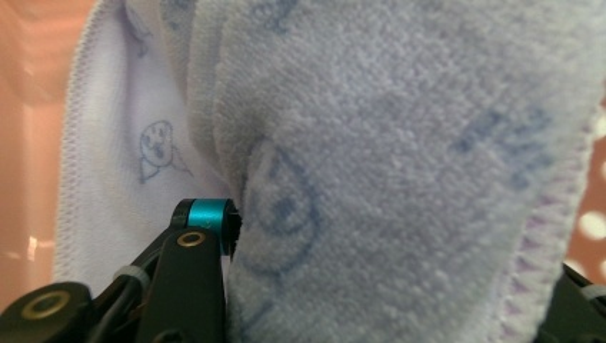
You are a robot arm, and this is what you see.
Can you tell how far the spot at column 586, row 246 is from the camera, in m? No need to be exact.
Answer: about 0.14m
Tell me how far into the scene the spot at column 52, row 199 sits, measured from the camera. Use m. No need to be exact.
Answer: about 0.17m
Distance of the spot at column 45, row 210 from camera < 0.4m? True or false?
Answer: true
